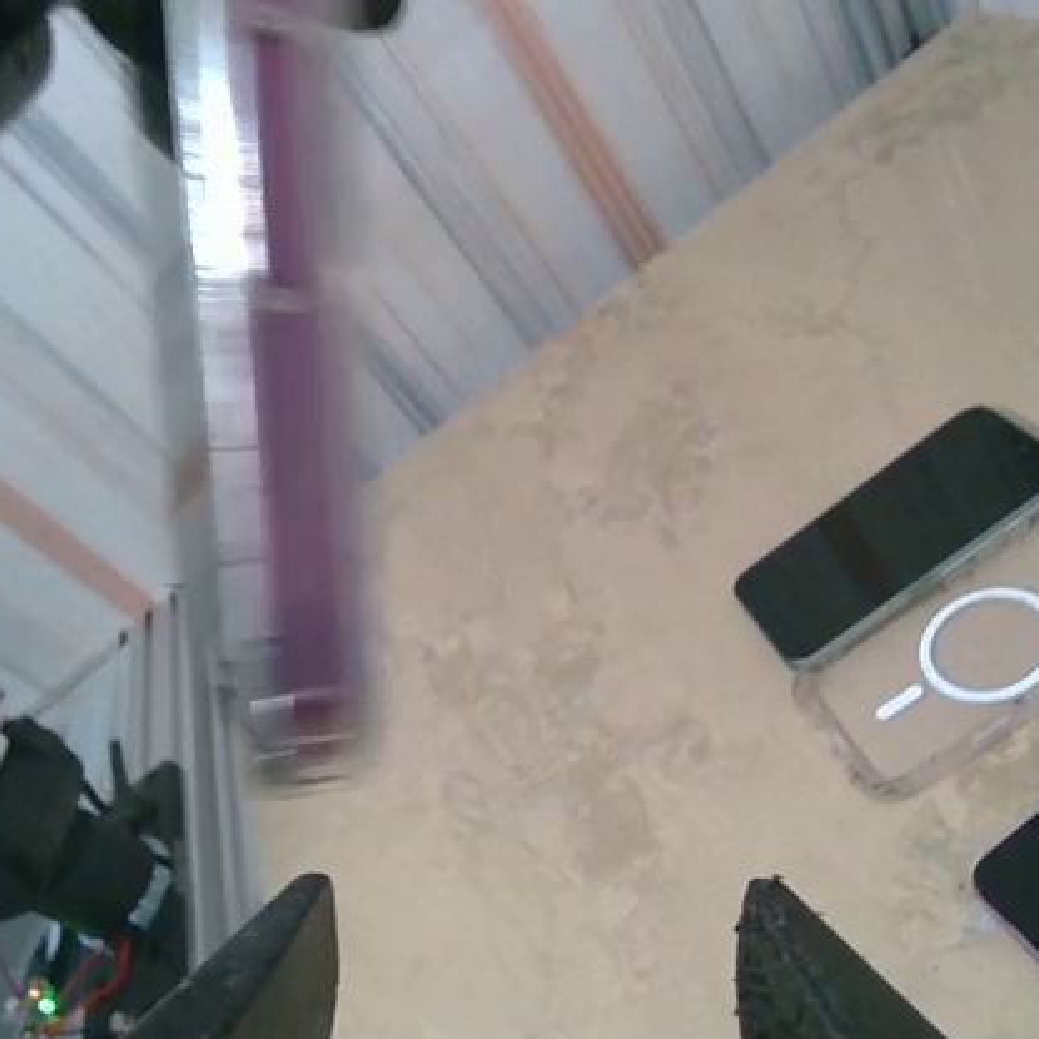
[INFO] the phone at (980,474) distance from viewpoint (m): 0.438
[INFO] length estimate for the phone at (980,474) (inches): 5.7
